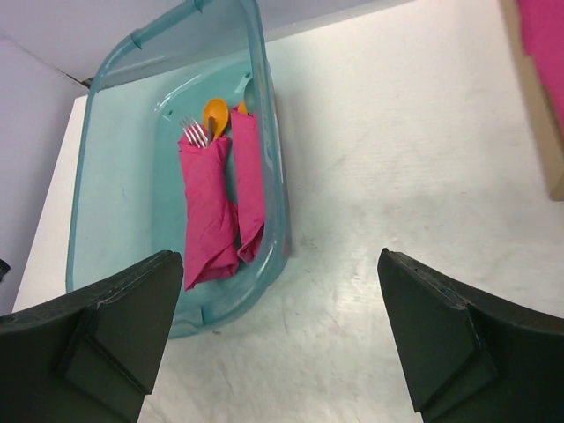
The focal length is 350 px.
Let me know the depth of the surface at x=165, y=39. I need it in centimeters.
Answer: 44.9
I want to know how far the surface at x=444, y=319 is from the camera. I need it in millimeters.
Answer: 92
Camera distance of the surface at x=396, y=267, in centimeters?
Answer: 13.0
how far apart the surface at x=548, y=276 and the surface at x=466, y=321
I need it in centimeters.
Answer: 21.7
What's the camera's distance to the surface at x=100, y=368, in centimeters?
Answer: 8.5
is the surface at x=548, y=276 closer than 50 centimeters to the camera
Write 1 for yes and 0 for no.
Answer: 1
